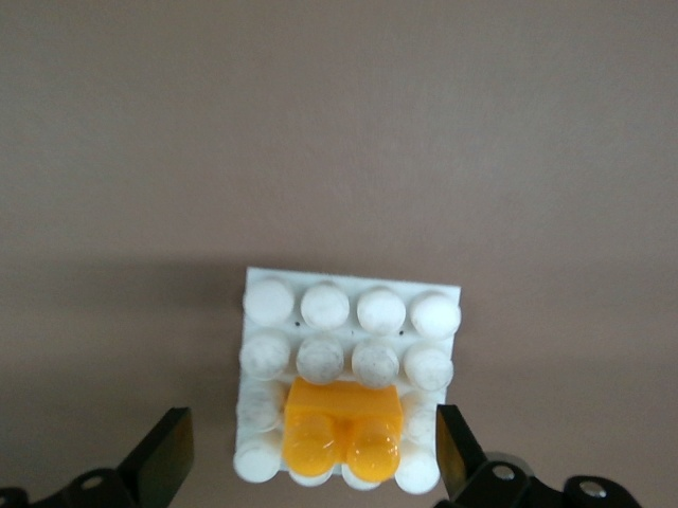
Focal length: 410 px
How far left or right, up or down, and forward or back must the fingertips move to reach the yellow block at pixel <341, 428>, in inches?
0.4 in to the right; 0.8 in down; 1.1 in forward
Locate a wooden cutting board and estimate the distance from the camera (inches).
can't see any wooden cutting board
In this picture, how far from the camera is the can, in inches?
not in this picture
